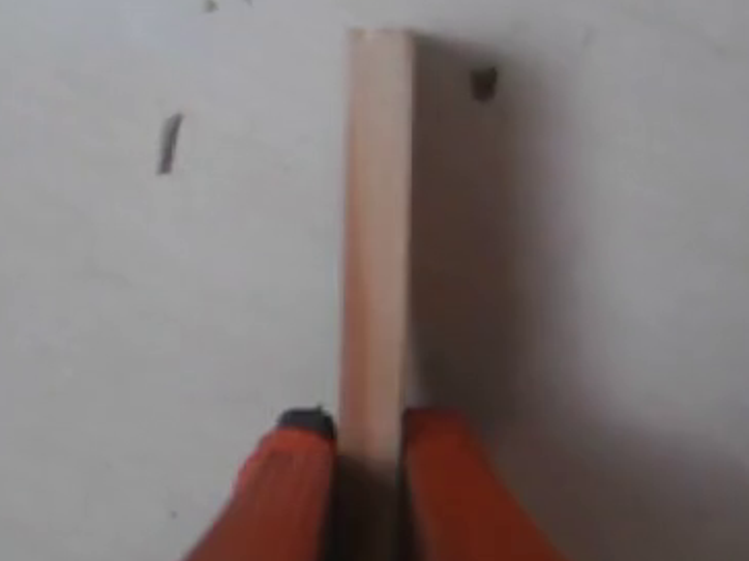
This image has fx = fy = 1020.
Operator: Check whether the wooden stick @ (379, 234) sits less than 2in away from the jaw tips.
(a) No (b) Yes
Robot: (b) Yes
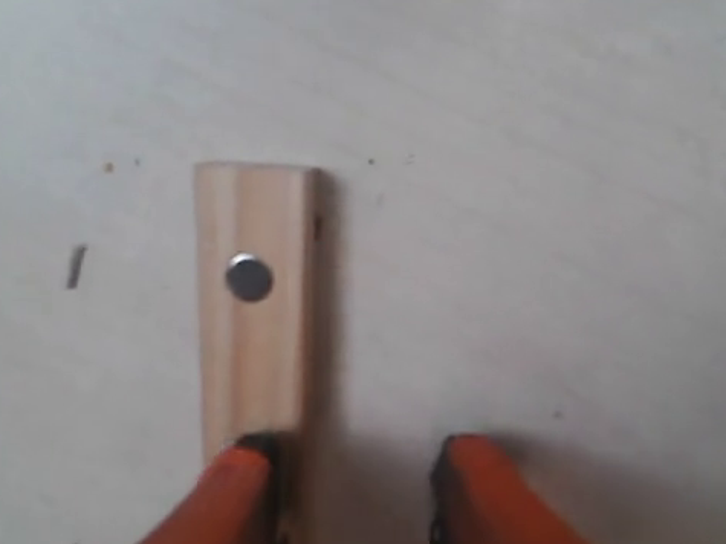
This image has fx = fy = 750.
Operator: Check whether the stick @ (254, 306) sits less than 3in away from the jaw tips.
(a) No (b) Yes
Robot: (b) Yes
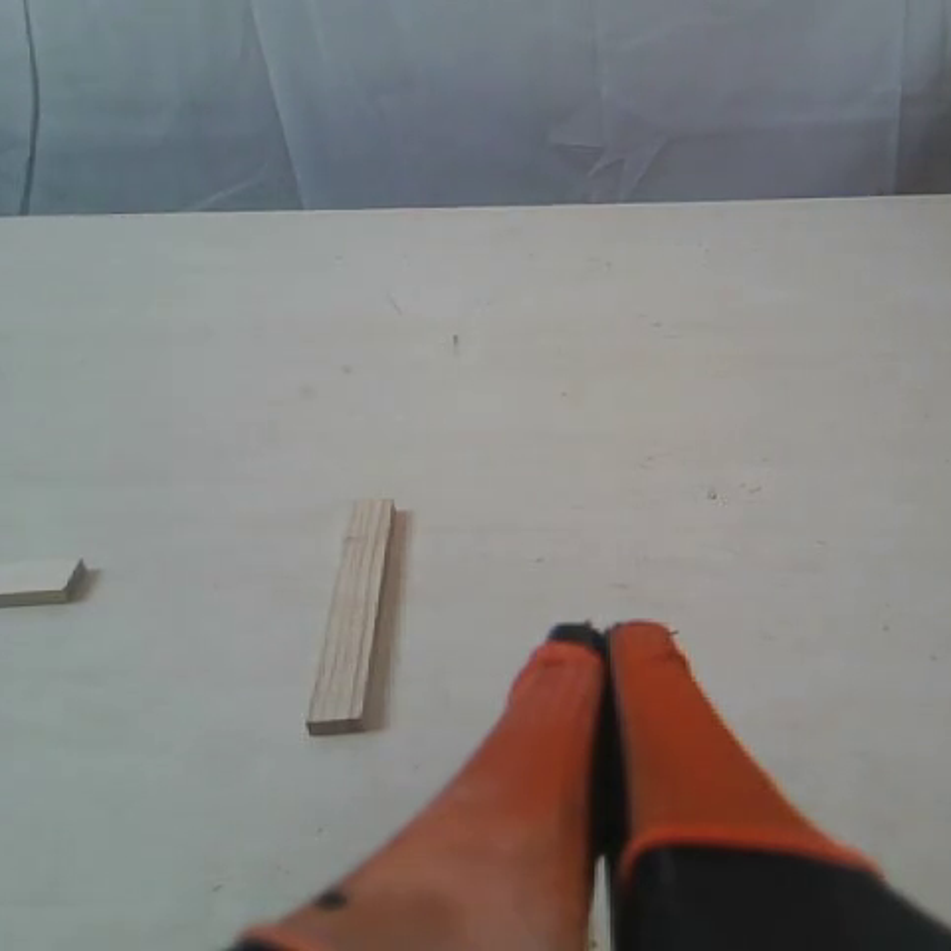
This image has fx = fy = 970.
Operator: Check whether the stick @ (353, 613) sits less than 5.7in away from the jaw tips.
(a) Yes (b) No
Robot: (b) No
